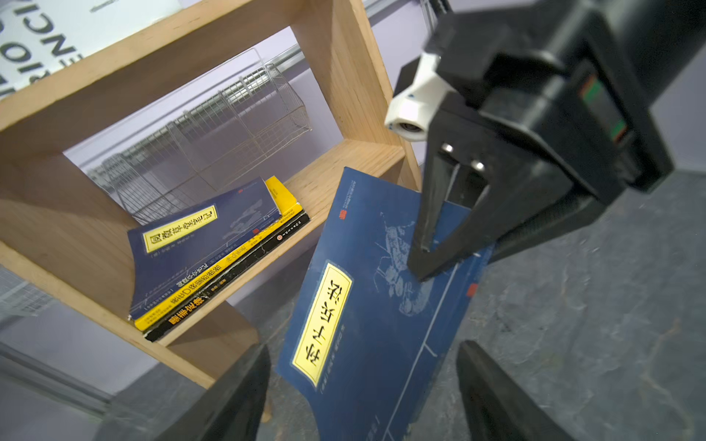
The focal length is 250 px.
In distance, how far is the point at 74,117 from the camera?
0.240m

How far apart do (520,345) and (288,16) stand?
51.3 cm

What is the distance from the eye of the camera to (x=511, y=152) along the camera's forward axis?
8.3 centimetres

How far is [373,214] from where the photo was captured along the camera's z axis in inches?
6.98

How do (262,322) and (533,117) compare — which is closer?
(533,117)

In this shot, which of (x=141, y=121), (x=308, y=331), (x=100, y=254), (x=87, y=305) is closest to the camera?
(x=308, y=331)

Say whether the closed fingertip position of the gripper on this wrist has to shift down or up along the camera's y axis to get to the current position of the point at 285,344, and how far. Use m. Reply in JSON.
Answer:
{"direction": "down", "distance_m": 0.059}

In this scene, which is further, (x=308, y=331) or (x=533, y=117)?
(x=308, y=331)

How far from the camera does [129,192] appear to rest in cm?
50.8

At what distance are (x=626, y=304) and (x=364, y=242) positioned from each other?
33.0 centimetres

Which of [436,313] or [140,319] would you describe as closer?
[436,313]

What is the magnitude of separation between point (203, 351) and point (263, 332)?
204 millimetres

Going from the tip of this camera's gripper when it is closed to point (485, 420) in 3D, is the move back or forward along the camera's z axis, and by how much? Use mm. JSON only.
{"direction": "back", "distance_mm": 17}

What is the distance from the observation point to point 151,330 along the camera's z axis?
26.5cm

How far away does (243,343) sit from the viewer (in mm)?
453

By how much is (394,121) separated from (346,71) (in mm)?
218

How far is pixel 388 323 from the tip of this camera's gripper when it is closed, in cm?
5.9

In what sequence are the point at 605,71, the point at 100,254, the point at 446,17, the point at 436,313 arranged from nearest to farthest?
1. the point at 605,71
2. the point at 446,17
3. the point at 436,313
4. the point at 100,254

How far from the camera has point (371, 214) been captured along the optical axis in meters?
0.179

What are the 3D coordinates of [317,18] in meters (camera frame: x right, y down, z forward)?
(-0.053, -0.249, 0.332)

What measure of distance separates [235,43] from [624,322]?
564mm

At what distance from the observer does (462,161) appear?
11.1 cm

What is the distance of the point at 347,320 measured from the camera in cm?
18.1

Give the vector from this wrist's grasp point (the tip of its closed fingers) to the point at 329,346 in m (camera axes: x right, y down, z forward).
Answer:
(-0.021, 0.043, 0.100)

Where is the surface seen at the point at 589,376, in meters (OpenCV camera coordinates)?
(0.239, 0.154, 0.255)

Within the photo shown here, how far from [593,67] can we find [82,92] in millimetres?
329

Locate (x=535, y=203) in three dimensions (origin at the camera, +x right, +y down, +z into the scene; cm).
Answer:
(6.1, -0.4, 8.5)
